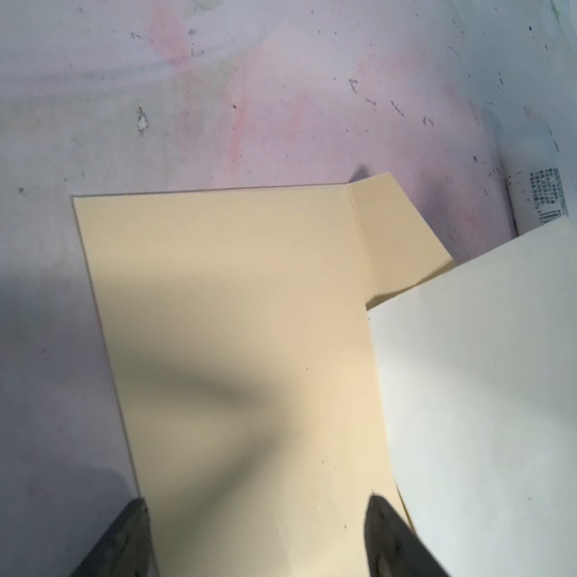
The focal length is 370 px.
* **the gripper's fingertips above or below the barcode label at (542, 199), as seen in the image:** below
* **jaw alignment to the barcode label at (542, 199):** 172 mm right / 40 mm up
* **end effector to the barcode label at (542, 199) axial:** 156 mm
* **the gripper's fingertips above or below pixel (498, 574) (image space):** above
